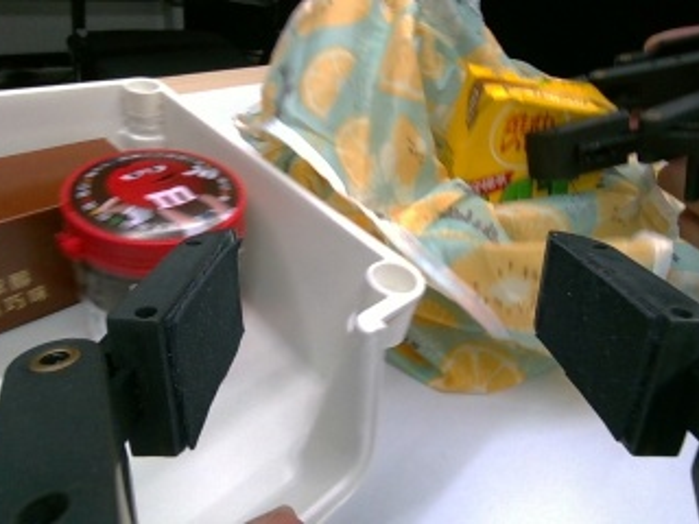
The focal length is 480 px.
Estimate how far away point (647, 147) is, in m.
0.189
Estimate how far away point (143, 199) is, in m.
0.168
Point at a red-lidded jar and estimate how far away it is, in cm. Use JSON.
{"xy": [147, 197], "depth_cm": 17.0}
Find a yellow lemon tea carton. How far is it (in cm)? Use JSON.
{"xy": [510, 105], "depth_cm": 20.0}
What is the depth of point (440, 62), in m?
0.285
